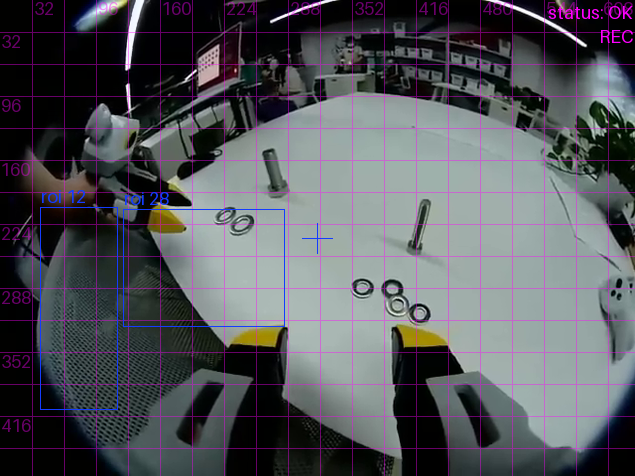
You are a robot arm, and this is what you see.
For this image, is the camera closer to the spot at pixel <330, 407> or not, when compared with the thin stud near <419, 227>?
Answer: yes
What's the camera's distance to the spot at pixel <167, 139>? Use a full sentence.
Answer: The depth at the spot at pixel <167, 139> is 55.7in.
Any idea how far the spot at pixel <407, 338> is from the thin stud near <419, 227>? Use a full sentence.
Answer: The actual distance between the spot at pixel <407, 338> and the thin stud near <419, 227> is close to 4.5in.
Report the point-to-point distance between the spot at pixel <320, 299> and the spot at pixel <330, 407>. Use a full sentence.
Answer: The 3D distance between the spot at pixel <320, 299> and the spot at pixel <330, 407> comes to 3.7in.
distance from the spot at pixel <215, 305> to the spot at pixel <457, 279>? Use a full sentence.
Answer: The straight-line distance between the spot at pixel <215, 305> and the spot at pixel <457, 279> is 9.4in.
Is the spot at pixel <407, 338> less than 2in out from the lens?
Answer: no
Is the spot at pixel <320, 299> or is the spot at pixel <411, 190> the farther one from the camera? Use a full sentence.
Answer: Comparing the spot at pixel <320, 299> with the spot at pixel <411, 190>, the object at greater depth is the spot at pixel <411, 190>.
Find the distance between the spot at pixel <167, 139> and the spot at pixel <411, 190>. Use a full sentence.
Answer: The Euclidean distance from the spot at pixel <167, 139> to the spot at pixel <411, 190> measures 88.0in.
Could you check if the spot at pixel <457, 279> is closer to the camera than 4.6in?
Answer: no
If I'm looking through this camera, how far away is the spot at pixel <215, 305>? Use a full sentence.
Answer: From the lens, the spot at pixel <215, 305> is about 7.1in away.
